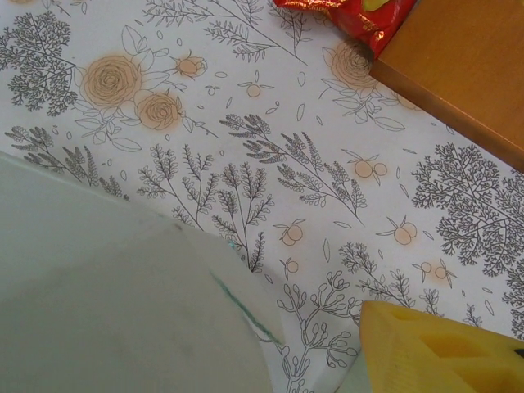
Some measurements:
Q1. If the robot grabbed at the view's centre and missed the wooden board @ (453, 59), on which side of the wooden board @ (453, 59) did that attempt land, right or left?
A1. left

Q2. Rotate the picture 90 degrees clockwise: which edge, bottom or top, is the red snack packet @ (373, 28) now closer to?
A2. bottom

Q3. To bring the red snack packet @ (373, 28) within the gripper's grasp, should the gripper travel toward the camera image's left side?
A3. no

